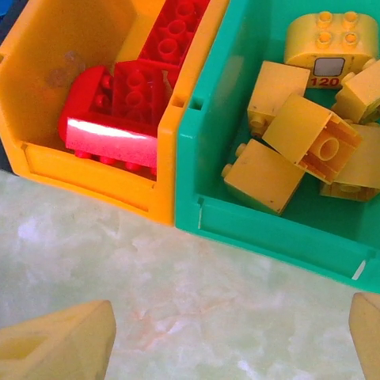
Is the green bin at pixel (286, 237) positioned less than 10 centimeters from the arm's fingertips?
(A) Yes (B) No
A
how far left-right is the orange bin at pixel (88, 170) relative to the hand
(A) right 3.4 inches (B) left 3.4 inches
B
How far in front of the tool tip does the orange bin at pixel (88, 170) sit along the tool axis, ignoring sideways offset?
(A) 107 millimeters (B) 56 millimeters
A
